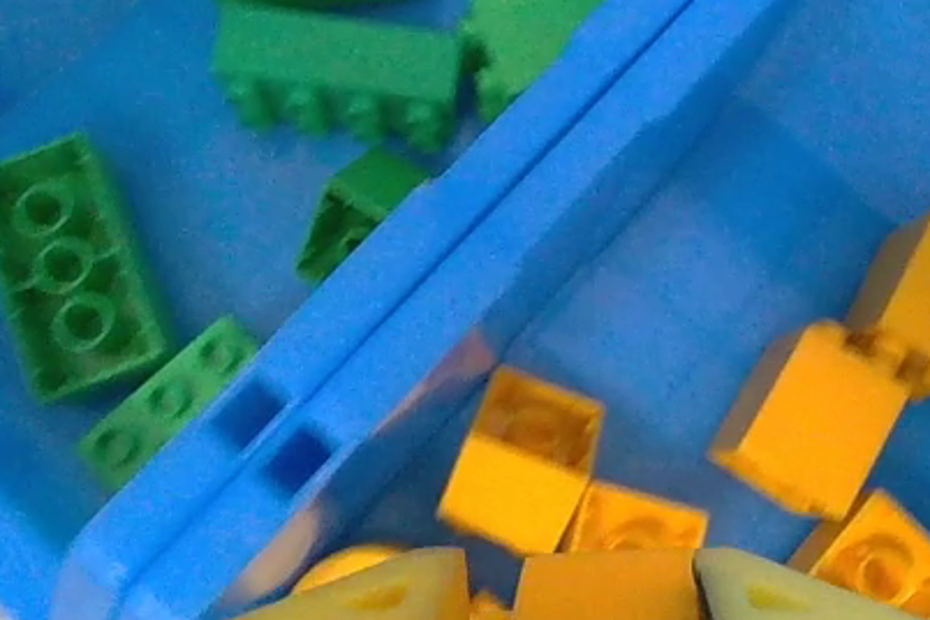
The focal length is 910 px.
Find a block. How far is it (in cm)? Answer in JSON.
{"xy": [75, 292], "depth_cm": 22.8}
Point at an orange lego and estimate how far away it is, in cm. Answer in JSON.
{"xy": [877, 554], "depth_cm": 23.1}
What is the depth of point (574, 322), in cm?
26.0
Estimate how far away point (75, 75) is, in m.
0.26
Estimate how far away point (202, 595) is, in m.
0.14
